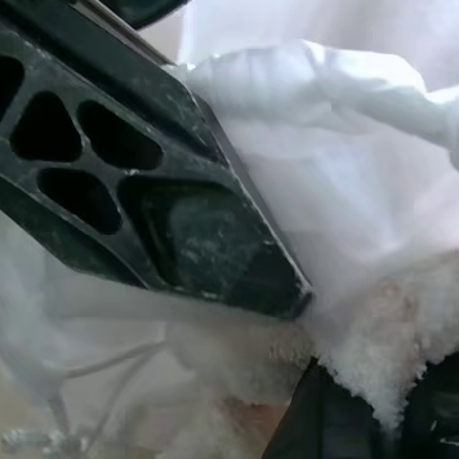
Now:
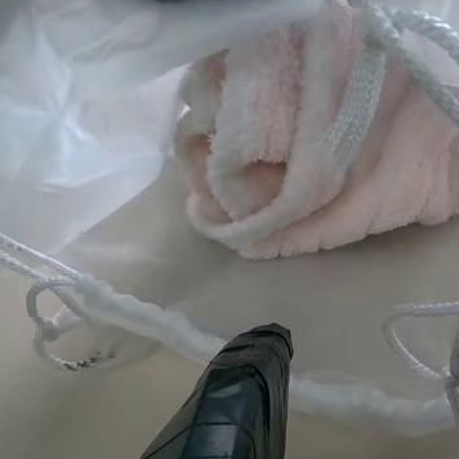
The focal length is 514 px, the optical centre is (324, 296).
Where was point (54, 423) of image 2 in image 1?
out of view
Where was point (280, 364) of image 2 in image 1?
on the gripper
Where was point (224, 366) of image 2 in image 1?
on the gripper
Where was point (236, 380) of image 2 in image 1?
on the gripper
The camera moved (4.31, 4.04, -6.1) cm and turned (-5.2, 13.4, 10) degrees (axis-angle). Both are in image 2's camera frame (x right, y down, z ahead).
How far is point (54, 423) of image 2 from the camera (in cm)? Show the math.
Match in image 1: out of view, so can't triangulate
Depth by eye ≈ 14.3 cm
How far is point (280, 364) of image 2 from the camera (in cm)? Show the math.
Match in image 1: it moves with the camera, so can't triangulate
Depth by eye ≈ 8.4 cm
